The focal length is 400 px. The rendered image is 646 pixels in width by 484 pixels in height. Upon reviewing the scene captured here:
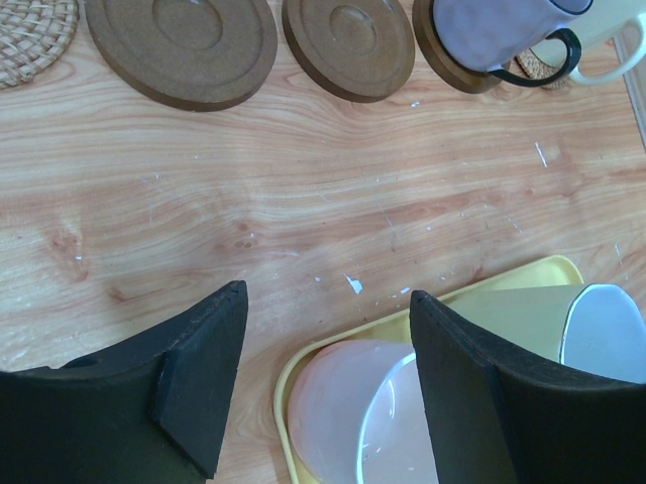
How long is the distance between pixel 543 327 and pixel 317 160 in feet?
0.557

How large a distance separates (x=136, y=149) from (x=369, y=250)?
16.0cm

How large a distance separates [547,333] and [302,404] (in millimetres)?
129

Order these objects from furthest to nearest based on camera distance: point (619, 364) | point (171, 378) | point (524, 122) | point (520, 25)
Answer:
1. point (524, 122)
2. point (520, 25)
3. point (619, 364)
4. point (171, 378)

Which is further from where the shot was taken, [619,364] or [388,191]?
[388,191]

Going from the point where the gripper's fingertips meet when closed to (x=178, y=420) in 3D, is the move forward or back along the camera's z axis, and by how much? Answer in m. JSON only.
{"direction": "back", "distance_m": 0.065}

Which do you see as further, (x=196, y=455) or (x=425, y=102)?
(x=425, y=102)

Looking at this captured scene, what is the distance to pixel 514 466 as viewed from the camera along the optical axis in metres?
0.067

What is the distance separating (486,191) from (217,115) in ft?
0.757

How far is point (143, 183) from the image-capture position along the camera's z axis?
218 mm

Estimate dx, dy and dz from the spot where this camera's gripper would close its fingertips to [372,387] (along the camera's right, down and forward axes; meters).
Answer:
(0.019, 0.041, 0.016)

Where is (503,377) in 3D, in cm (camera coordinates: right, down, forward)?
(3.1, 2.4, 7.0)

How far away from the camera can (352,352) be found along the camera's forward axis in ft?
0.680

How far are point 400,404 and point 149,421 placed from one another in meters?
0.209

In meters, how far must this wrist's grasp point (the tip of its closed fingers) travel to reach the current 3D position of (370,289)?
0.129

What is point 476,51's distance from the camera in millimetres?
315

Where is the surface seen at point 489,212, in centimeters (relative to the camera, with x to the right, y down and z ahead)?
(13.8, -2.9, 34.0)

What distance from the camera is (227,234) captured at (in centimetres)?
23.5

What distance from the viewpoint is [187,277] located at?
22.1cm

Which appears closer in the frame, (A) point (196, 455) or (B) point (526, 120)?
(A) point (196, 455)

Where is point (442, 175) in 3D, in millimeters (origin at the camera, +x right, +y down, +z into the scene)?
(93, -57, 322)

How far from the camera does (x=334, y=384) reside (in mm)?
189

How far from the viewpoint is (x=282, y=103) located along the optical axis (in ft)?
0.871

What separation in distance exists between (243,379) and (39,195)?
0.144 metres

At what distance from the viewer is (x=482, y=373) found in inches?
3.06

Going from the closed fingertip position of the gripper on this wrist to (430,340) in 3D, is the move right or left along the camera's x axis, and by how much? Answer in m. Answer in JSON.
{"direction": "right", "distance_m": 0.031}

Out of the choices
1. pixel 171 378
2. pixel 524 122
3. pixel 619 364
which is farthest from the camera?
pixel 524 122
